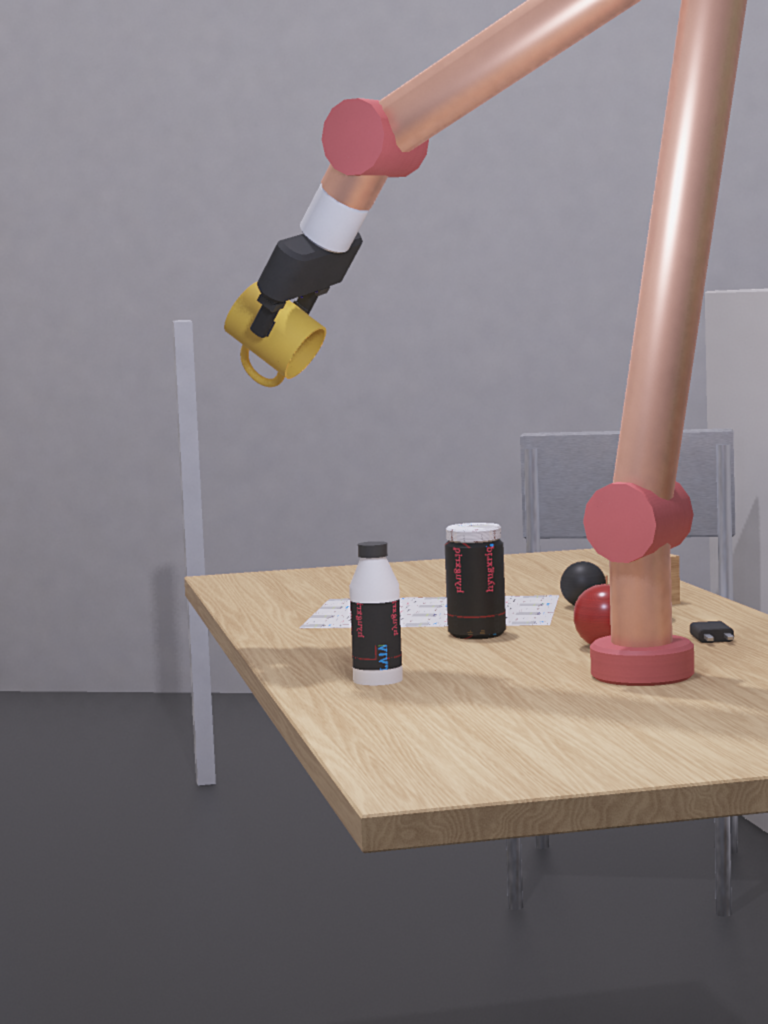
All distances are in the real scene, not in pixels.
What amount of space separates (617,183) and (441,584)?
278.1cm

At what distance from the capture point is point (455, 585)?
210.1 centimetres

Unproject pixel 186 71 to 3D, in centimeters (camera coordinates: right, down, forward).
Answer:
(-55.6, -124.1, 527.0)

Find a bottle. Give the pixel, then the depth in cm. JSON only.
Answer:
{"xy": [375, 618], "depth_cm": 187.1}

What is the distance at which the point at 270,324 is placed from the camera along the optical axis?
2027 mm

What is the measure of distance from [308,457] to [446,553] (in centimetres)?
323.8

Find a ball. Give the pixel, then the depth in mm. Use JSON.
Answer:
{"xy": [580, 579], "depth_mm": 2259}

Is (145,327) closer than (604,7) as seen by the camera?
No

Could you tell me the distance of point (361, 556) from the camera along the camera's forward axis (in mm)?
1880

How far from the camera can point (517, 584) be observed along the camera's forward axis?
2486 millimetres

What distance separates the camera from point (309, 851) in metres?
3.869

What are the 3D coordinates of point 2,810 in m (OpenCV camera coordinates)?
(-0.873, 0.683, 4.280)

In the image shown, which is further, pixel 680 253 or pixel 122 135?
pixel 122 135

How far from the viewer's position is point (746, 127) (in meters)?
4.964

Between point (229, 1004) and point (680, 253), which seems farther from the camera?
point (229, 1004)

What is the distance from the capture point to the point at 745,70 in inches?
194.75

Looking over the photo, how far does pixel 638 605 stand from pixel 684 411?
195mm

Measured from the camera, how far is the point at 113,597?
5.509m

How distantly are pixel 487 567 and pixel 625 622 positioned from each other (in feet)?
0.922
